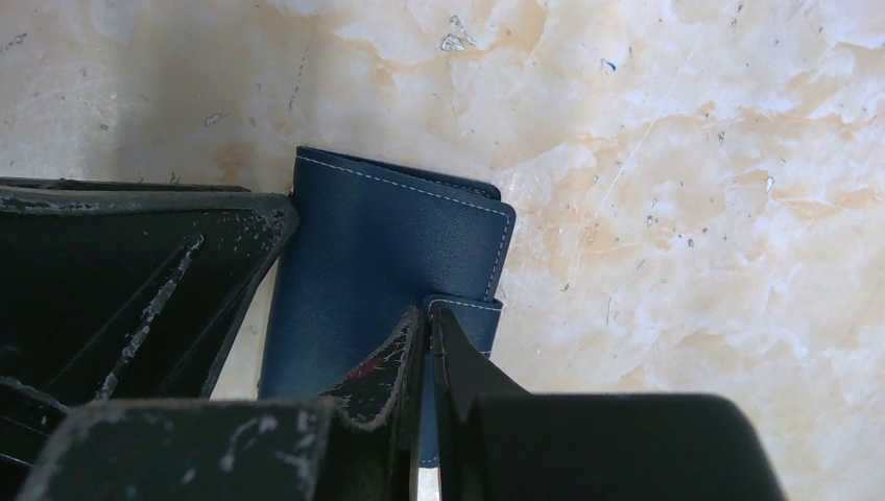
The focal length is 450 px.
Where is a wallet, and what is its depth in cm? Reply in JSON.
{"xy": [401, 242], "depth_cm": 15.5}
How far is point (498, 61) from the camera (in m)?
0.159
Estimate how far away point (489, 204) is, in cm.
15.8
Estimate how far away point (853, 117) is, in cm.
18.0
